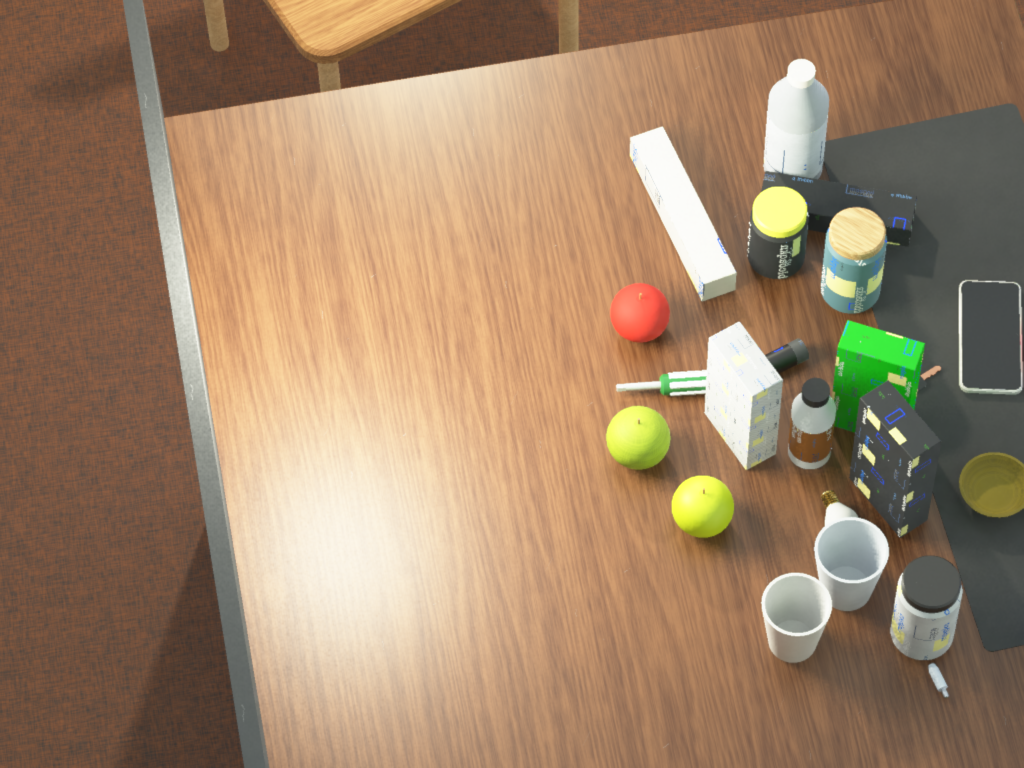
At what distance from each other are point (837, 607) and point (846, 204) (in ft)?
1.613

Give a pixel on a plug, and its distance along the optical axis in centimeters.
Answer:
(938,679), 378.6 centimeters

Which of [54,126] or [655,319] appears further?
[54,126]

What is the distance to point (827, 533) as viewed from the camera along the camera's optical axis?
3.796m

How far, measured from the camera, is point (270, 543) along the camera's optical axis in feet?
12.771

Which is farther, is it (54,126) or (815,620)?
(54,126)

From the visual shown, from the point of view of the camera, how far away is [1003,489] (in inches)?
153.62

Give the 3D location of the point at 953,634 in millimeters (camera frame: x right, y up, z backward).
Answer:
(467, -265, -3794)

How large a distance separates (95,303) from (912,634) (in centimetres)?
175.9

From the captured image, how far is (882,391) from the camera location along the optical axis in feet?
12.359

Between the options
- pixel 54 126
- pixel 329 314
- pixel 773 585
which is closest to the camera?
pixel 773 585

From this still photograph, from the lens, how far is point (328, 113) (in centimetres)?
417.0

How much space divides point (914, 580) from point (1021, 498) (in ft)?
0.767

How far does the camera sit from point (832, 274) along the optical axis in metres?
3.963

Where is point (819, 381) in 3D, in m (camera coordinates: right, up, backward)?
(0.328, 0.003, -3.826)

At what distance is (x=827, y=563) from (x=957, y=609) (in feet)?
0.560

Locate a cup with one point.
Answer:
(850, 561)

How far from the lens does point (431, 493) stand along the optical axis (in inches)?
154.31

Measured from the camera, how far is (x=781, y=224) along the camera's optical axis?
396.1 centimetres
